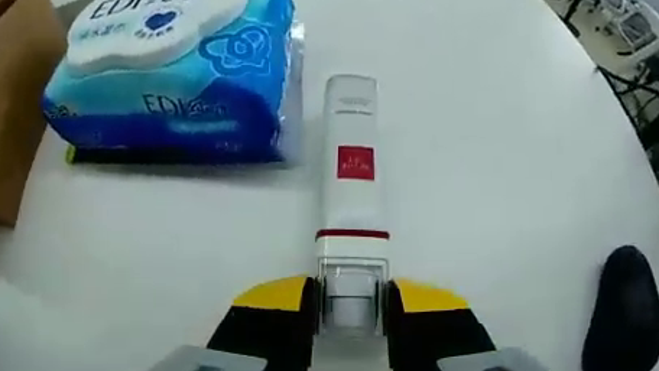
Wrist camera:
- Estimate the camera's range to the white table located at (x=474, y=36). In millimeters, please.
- 248 millimetres
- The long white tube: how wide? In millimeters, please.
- 24 millimetres
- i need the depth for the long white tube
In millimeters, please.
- 126 millimetres
